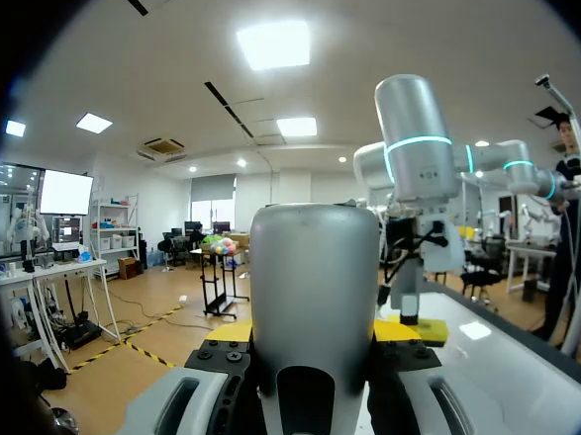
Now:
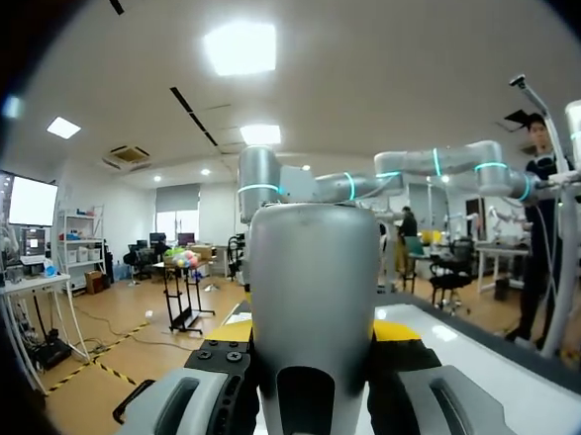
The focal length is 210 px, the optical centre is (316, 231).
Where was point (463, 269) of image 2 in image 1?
[494, 267]
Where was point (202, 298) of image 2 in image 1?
[237, 284]
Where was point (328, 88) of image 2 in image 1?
[362, 82]
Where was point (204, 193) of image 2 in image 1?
[240, 183]
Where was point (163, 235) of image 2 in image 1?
[199, 224]
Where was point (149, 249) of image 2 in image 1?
[184, 237]
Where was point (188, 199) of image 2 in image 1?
[224, 189]
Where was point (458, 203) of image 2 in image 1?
[491, 199]
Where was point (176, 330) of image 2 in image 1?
[210, 314]
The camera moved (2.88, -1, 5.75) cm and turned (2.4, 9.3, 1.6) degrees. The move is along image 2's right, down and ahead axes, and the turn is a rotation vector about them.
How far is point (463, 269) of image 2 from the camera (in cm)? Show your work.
In image 1: (494, 267)
Lens distortion: too large to triangulate
Estimated depth ~ 212.8 cm
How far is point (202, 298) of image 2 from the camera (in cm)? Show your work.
In image 1: (237, 284)
Lens distortion: too large to triangulate
Estimated depth ~ 302.7 cm
